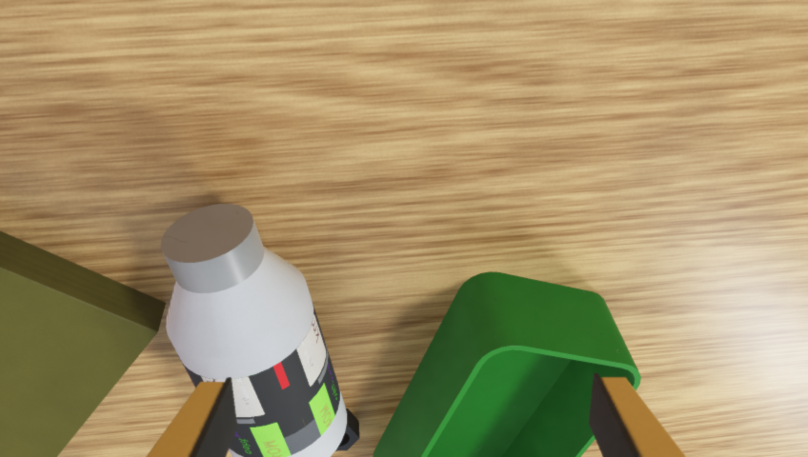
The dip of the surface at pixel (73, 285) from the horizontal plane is 90°.
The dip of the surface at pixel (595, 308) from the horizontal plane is 90°.
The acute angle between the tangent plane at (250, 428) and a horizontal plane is 10°.
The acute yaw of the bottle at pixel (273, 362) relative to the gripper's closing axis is 83°.
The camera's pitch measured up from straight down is 38°.
